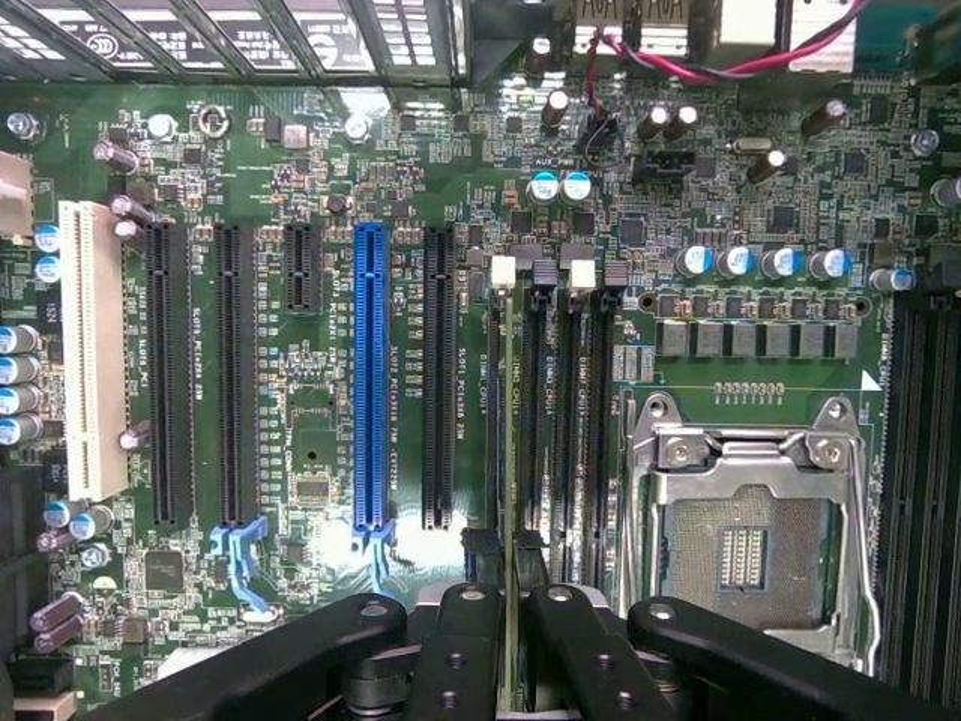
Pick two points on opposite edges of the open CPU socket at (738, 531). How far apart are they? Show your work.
Actual size: about 7.5 cm
Edges: (624, 528), (866, 535)
Size in the image = sqrt((866 - 624)^2 + (535 - 528)^2) = 242 px
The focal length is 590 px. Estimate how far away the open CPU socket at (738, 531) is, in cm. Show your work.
Depth = focal length * actual size / size in the image = 590 * 7.5 / 242 = 18.3 cm
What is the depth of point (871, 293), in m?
0.182
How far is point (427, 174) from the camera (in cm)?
17.9
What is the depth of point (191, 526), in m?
0.187
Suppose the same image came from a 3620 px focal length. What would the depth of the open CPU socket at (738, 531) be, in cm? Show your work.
Depth = focal length * actual size / size in the image = 3620 * 7.5 / 242 = 112.2 cm
